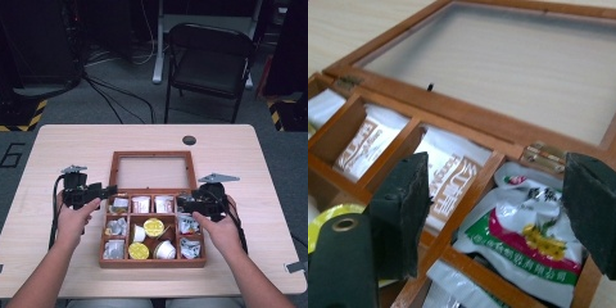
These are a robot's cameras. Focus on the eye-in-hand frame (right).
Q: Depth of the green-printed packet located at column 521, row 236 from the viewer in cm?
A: 12.9 centimetres.
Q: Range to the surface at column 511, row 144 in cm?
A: 15.4 centimetres.
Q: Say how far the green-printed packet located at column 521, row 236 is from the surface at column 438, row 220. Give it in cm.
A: 4.8 centimetres.
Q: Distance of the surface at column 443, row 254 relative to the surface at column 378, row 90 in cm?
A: 13.8 centimetres.
